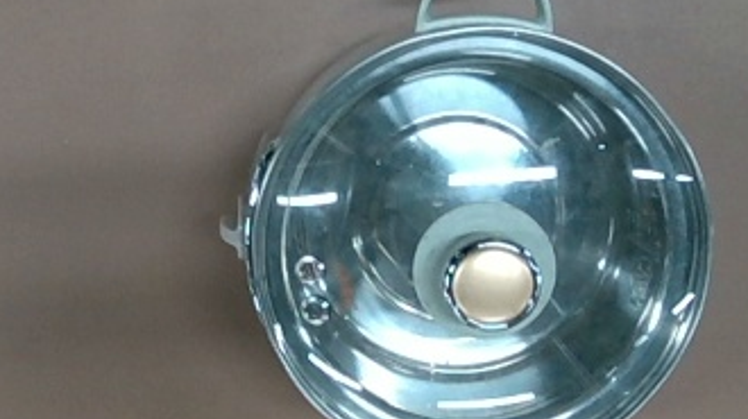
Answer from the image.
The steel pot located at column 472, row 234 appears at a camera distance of 43 cm.
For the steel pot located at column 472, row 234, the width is 24 cm.
